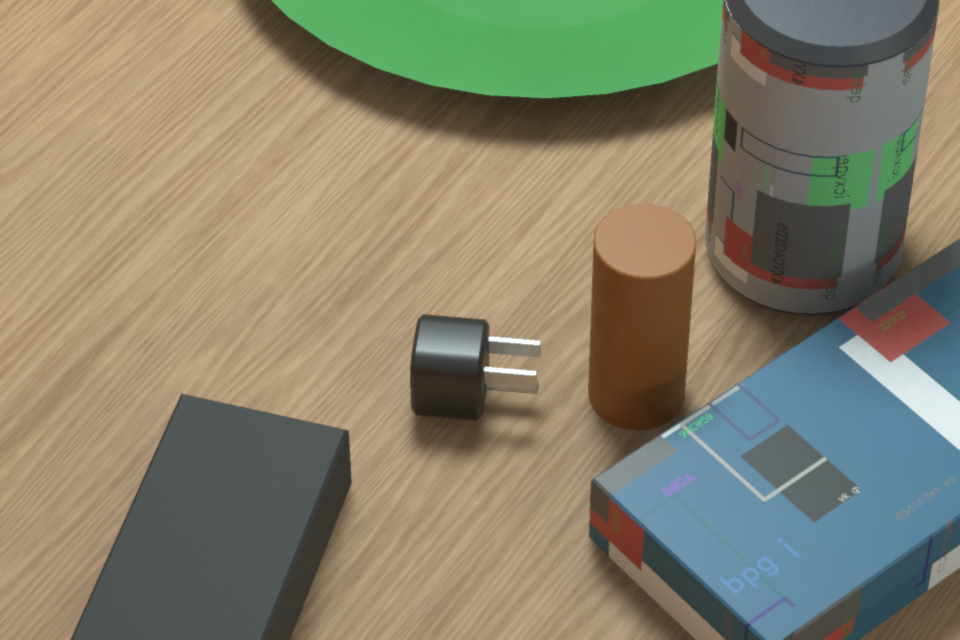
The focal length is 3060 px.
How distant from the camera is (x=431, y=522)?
0.953 m

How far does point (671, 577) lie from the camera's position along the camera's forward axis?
0.915 m

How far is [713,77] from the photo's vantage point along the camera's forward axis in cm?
108.3

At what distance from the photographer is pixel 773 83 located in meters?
0.932

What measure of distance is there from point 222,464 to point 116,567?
4.9 cm

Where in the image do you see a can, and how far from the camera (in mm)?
(815, 147), 945 mm

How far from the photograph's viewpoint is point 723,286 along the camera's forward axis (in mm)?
1018

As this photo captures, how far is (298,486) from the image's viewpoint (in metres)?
0.927

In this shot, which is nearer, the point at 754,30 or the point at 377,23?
the point at 754,30

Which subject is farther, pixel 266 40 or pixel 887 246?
pixel 266 40

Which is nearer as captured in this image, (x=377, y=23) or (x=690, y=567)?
(x=690, y=567)

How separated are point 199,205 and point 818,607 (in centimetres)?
27.4

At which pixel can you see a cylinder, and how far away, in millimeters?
(640,315), 935 millimeters

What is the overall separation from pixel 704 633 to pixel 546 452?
8.9cm

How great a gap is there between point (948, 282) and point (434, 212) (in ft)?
0.586

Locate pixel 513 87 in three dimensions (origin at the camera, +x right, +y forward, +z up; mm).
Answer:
(12, 1054, 80)

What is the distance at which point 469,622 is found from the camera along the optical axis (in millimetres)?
928

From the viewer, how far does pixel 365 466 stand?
3.176 ft

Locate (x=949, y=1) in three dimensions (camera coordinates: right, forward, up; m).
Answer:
(0.170, 1.108, 0.115)
